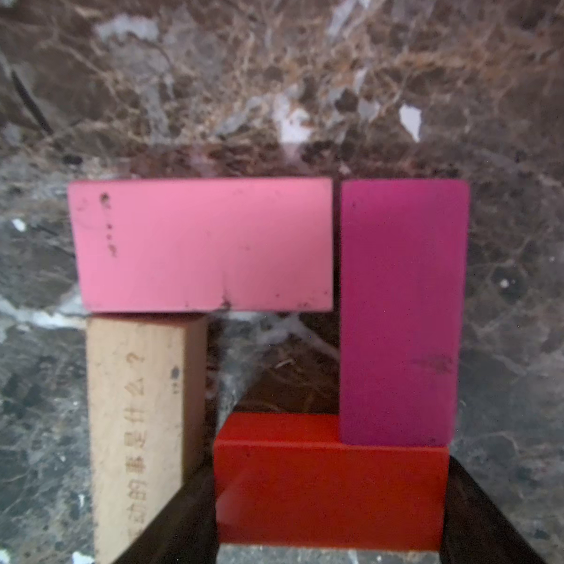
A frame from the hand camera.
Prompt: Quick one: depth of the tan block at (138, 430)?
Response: 8.1 cm.

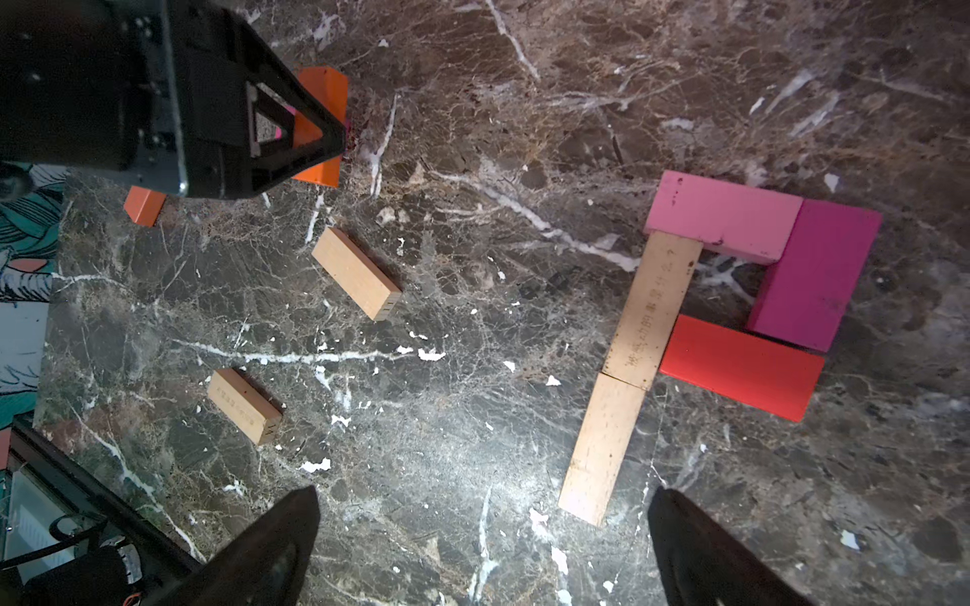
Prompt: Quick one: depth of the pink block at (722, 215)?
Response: 16.6 cm.

